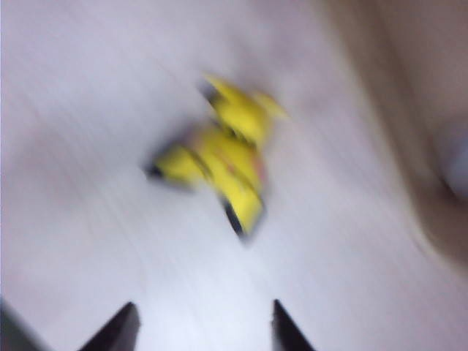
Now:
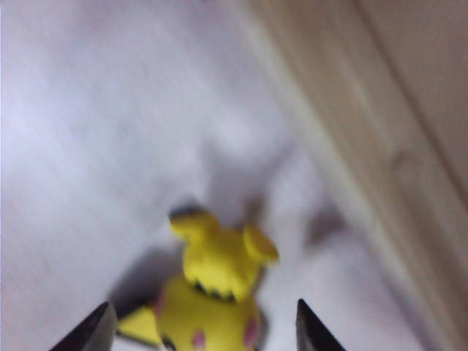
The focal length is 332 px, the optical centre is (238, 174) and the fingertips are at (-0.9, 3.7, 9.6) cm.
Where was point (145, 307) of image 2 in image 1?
[180, 145]
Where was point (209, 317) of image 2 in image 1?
[236, 153]
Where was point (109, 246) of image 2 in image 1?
[152, 110]
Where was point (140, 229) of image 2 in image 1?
[178, 99]
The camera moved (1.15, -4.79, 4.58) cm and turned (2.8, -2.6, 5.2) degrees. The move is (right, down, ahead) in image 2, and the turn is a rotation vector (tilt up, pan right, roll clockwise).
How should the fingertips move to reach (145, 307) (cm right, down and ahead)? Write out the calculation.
Match in image 1: (180, 145)
Lens distortion: small
Corrected for the turn = (180, 145) rotated by (-2.8, 2.6, -5.2) degrees = (194, 166)
Parallax in y = 166 − 307 = -141 px
Pixels from centre = 166 − 174 = -8 px
Depth = (focal length × move down − pixels from centre × move ahead) ÷ parallax = (332 × (-4.79) − (-8) × 4.58) ÷ (-141) = (-1590.28 − (-36.64)) ÷ (-141) = -1553.64 ÷ (-141) = 11.0 cm
Right of the camera = (x − centre x) × depth ÷ focal length = (145 − 238) × 11.0 ÷ 332 = -3.1 cm
Down from the camera = (y − centre y) × depth ÷ focal length = (307 − 174) × 11.0 ÷ 332 = 4.4 cm
From the fingertips = (right, down, depth) − fingertips = (-3.1, 4.4, 11.0) − (-0.9, 3.7, 9.6) = (-2.2, 0.7, 1.4) cm
Between the fingers? maybe
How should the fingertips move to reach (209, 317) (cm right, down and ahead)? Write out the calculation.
Match in image 1: (236, 153)
Lens distortion: small
Corrected for the turn = (236, 153) rotated by (-2.8, 2.6, -5.2) degrees = (250, 169)
Parallax in y = 169 − 317 = -148 px
Pixels from centre = 169 − 174 = -5 px
Depth = (focal length × move down − pixels from centre × move ahead) ÷ parallax = (332 × (-4.79) − (-5) × 4.58) ÷ (-148) = (-1590.28 − (-22.9)) ÷ (-148) = -1567.38 ÷ (-148) = 10.6 cm
Right of the camera = (x − centre x) × depth ÷ focal length = (209 − 238) × 10.6 ÷ 332 = -0.9 cm
Down from the camera = (y − centre y) × depth ÷ focal length = (317 − 174) × 10.6 ÷ 332 = 4.6 cm
From the fingertips = (right, down, depth) − fingertips = (-0.9, 4.6, 10.6) − (-0.9, 3.7, 9.6) = (0.0, 0.9, 1.0) cm
Between the fingers? maybe
